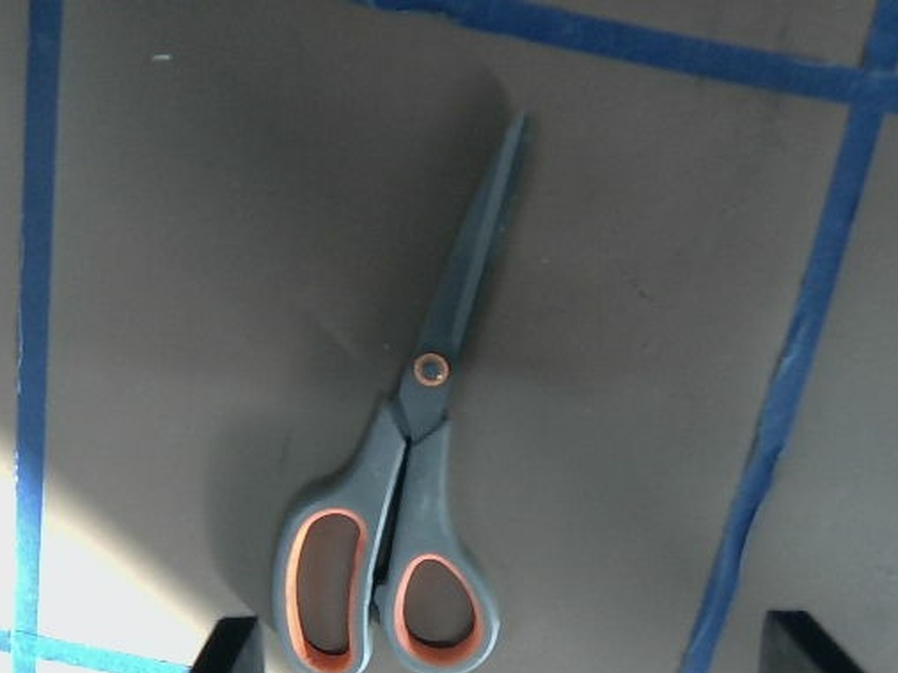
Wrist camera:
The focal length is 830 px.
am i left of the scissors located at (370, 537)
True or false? False.
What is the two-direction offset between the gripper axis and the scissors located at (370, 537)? 4.1 centimeters left, then 2.1 centimeters down.
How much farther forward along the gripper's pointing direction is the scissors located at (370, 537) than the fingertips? 10.9 centimeters.
